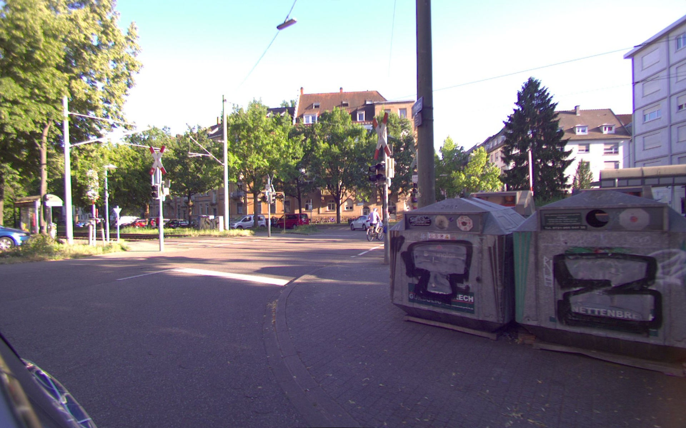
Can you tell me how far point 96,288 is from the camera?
7389 millimetres

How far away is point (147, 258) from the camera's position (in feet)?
43.9

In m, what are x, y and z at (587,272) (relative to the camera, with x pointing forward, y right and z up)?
(3.37, 2.36, -0.55)

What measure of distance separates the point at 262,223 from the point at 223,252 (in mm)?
22438

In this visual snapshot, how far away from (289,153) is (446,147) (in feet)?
181

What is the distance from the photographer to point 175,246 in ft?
62.1

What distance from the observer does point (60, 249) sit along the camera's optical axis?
1476cm

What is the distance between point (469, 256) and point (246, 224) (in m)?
33.5

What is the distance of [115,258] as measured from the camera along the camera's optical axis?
14.0 m

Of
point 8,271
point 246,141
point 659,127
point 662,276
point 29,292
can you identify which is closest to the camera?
point 662,276

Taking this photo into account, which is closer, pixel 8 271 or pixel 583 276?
pixel 583 276

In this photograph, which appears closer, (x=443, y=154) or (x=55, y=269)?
(x=55, y=269)

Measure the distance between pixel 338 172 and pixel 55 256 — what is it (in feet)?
127

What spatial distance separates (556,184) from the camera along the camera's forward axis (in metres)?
33.5

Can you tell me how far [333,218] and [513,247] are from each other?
55915mm

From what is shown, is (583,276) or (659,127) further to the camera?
(659,127)

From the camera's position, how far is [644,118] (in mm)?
39642

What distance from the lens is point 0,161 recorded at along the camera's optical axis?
23.7 m

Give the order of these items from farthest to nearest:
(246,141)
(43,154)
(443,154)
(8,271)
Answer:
(443,154)
(246,141)
(43,154)
(8,271)

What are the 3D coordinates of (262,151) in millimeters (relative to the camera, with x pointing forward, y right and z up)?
(31800, -6686, 5333)

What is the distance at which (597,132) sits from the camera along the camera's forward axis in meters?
56.7

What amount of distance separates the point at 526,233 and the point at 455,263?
0.82 metres

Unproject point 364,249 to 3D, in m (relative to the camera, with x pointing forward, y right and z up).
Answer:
(15.73, 1.19, -1.56)
